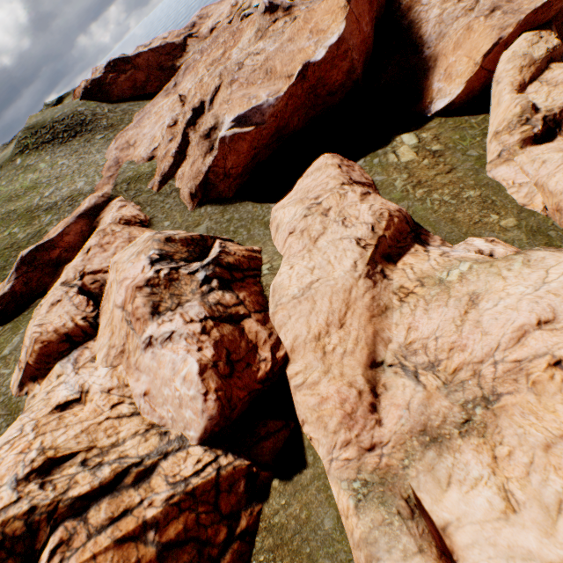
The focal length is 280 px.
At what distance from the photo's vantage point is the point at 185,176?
31.9m

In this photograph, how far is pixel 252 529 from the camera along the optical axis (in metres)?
12.9

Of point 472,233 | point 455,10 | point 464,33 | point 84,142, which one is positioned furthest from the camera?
point 84,142

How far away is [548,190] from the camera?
1870 cm

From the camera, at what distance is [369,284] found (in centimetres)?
1700

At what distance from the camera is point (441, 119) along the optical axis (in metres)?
28.4

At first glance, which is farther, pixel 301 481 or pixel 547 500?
pixel 301 481

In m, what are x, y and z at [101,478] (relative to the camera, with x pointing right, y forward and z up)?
(-7.91, 12.38, -8.65)

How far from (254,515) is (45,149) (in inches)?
2501

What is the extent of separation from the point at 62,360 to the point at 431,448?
77.9 feet

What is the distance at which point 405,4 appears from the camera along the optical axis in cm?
3781

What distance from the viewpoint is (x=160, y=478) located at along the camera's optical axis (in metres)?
13.0

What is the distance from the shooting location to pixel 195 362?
555 inches

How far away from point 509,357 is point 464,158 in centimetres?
2007

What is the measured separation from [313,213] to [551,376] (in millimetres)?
15817

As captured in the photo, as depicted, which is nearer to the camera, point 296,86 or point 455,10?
point 296,86

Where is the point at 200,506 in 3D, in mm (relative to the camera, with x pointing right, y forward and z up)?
(-3613, 12500, -9980)

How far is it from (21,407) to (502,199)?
37.8 meters

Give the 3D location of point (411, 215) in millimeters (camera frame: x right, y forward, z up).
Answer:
(10155, 22031, 5198)

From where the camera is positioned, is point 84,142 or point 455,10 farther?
point 84,142

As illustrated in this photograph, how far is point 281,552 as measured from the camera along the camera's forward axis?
12.3 metres

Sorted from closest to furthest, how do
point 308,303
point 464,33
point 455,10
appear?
point 308,303
point 464,33
point 455,10

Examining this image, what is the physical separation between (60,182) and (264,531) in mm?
49322
